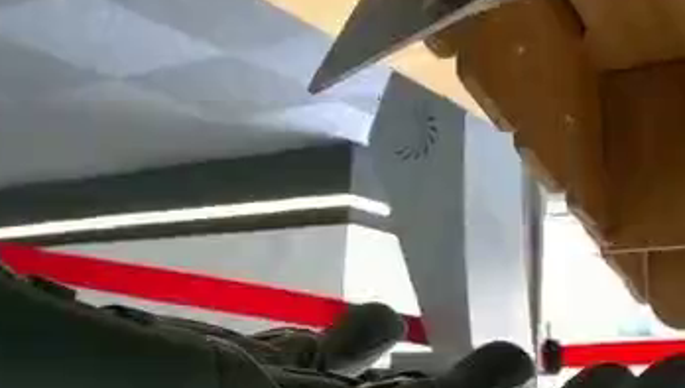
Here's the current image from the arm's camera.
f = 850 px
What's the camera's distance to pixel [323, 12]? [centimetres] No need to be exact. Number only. 38
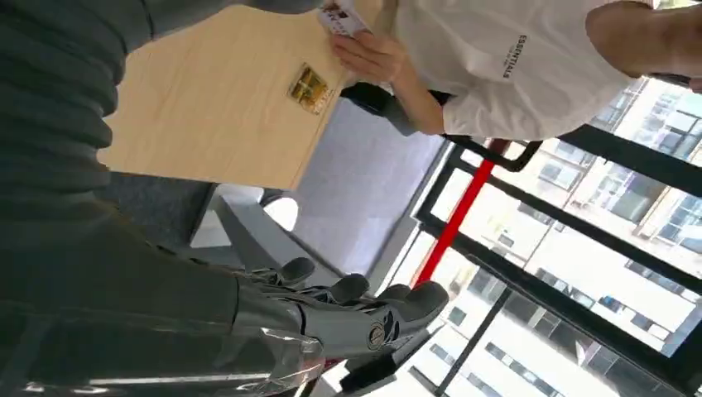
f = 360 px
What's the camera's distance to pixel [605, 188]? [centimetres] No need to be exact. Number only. 288
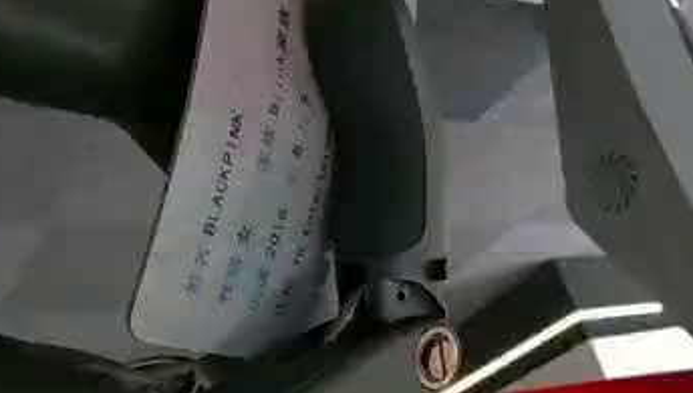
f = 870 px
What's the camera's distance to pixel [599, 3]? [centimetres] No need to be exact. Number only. 132
